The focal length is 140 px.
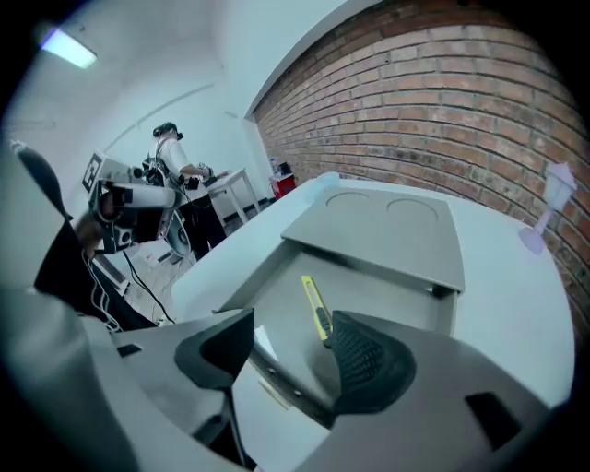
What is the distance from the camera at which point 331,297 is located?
0.16 m

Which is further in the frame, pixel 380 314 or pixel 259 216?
pixel 259 216

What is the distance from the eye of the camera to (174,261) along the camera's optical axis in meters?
1.84

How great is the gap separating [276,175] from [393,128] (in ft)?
4.63

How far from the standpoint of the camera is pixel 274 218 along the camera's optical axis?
0.36 m

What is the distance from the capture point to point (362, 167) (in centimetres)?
68.1

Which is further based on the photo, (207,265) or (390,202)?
(207,265)

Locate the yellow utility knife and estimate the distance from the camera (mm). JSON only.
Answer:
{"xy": [315, 307], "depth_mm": 155}

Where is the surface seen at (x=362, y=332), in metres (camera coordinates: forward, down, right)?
(0.061, 0.048, 0.035)

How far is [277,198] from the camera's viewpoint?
1884 mm

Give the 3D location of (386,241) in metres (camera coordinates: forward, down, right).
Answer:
(0.144, 0.001, 0.105)

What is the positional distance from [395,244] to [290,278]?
0.472ft

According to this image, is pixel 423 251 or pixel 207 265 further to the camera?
pixel 207 265

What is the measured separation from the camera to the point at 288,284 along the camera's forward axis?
19.3 centimetres

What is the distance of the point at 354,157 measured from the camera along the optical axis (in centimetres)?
69.2

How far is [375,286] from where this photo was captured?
0.15 metres

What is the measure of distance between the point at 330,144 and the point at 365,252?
92.4 cm
